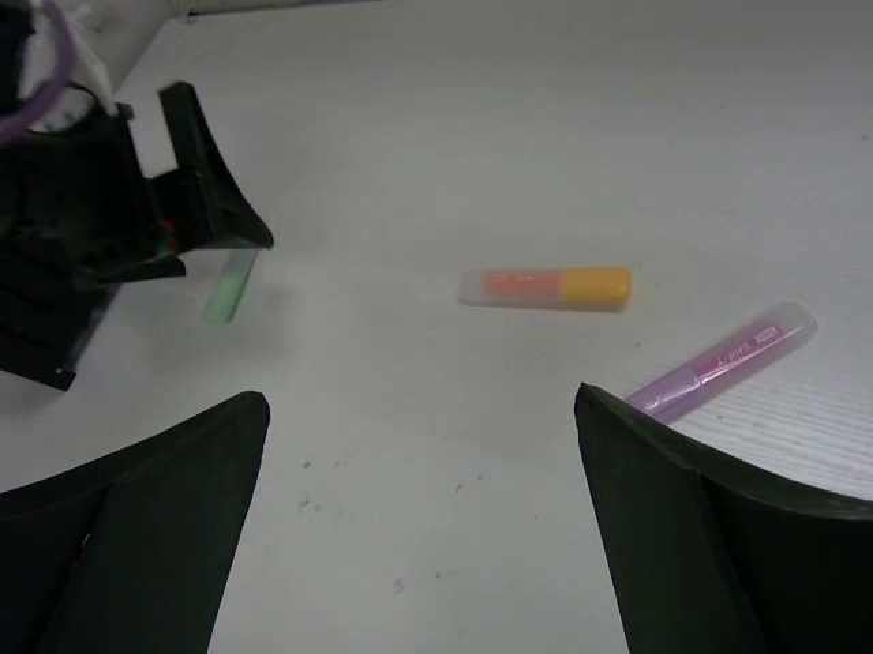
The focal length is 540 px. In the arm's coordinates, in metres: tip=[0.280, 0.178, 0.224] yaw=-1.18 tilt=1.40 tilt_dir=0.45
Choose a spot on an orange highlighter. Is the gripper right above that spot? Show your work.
Orange highlighter: at (602, 289)
Spot straight below the gripper: (548, 521)
Offset right in the picture ≈ 0.053 m
Offset up in the picture ≈ 0.136 m
Picture right, in the arm's axes = (cos(yaw), sin(yaw)) = (cos(-1.18), sin(-1.18)) = (0.381, -0.925)
Picture up, in the arm's axes = (-sin(yaw), cos(yaw)) = (0.925, 0.381)
Move = offset right · picture right + offset up · picture up = 0.053 · (0.381, -0.925) + 0.136 · (0.925, 0.381) = (0.146, 0.003) m
Target = tip + move = (0.280, 0.178) + (0.146, 0.003) = (0.426, 0.181) m
Length of the move = √(0.146² + 0.003²) = 0.146 m
Lined up (within 0.02 m)? 0.146 ≥ 0.02, so no
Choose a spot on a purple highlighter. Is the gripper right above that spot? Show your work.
Purple highlighter: at (786, 327)
Spot straight below the gripper: (548, 521)
Offset right in the picture ≈ 0.150 m
Offset up in the picture ≈ 0.094 m
Picture right, in the arm's axes = (cos(yaw), sin(yaw)) = (cos(-1.18), sin(-1.18)) = (0.381, -0.925)
Picture up, in the arm's axes = (-sin(yaw), cos(yaw)) = (0.925, 0.381)
Move = offset right · picture right + offset up · picture up = 0.150 · (0.381, -0.925) + 0.094 · (0.925, 0.381) = (0.144, -0.103) m
Target = tip + move = (0.280, 0.178) + (0.144, -0.103) = (0.424, 0.075) m
Length of the move = √(0.144² + (-0.103)²) = 0.177 m
Lined up (within 0.02 m)? 0.177 ≥ 0.02, so no
